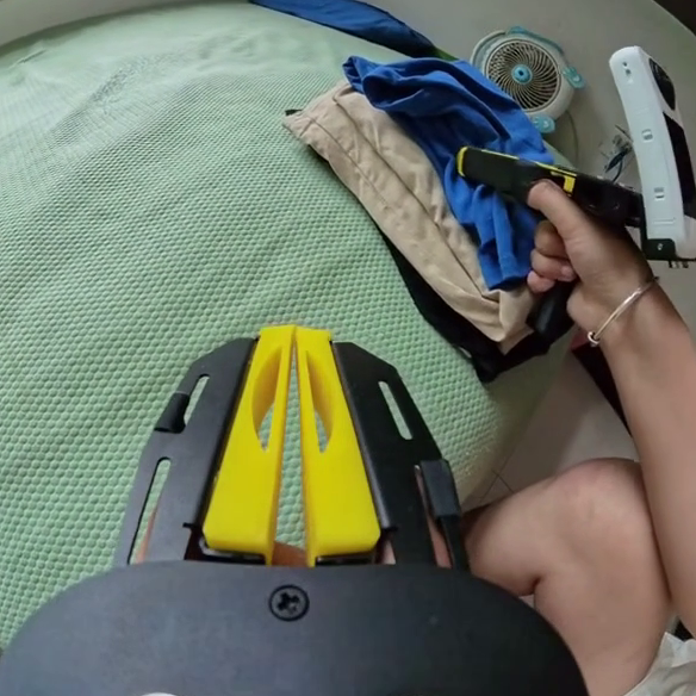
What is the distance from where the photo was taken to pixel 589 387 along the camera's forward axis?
1.441m

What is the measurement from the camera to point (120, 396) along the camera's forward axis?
264 millimetres

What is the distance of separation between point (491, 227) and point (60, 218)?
51.6cm

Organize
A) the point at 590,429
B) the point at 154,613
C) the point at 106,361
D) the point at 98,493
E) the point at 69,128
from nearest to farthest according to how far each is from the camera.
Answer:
1. the point at 154,613
2. the point at 98,493
3. the point at 106,361
4. the point at 69,128
5. the point at 590,429

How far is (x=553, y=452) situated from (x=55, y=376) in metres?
1.573

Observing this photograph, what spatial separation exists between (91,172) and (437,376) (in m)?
0.532

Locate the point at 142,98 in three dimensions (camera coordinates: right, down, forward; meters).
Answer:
(-0.345, -0.450, 0.422)

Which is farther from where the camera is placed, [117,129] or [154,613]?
[117,129]

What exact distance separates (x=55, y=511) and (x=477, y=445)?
0.438 metres

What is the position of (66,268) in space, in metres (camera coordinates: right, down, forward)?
(-0.317, -0.093, 0.289)

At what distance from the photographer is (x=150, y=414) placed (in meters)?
0.271

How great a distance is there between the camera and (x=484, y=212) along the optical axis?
1.105 ft

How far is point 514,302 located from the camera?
0.329 metres

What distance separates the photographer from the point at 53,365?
246mm

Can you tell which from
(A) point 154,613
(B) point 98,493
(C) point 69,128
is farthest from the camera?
(C) point 69,128

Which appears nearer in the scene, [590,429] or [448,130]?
[448,130]

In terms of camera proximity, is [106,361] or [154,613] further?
[106,361]

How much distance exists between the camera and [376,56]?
0.767m

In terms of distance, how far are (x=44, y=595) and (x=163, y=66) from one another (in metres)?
0.891

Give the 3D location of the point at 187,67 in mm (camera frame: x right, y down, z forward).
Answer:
(-305, -586, 495)

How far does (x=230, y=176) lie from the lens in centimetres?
40.5

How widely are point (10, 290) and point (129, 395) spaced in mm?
208

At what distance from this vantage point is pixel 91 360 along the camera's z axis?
26.4cm
